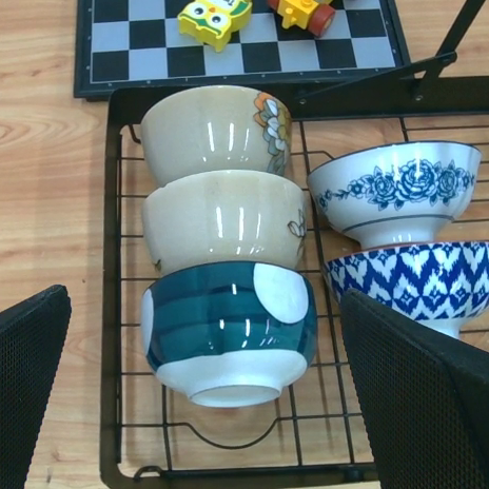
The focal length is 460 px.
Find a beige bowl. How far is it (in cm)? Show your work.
Pixel: (225, 215)
Endpoints: (142, 224), (304, 217)
Apparent size = sqrt((304 - 142)^2 + (224 - 217)^2) = 162 px
Physical size ≈ 10.3 cm
Distance from the camera = focal length * physical size / apparent size = 460 * 10.3 / 162 = 29.2 cm
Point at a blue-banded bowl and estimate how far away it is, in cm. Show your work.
Pixel: (228, 312)
Endpoints: (141, 334), (315, 334)
Apparent size = 315 - 141 = 174 px
Physical size ≈ 10.2 cm
Distance from the camera = focal length * physical size / apparent size = 460 * 10.2 / 174 = 27.0 cm
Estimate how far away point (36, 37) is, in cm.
46.5
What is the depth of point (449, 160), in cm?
27.9
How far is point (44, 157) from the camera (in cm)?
41.8
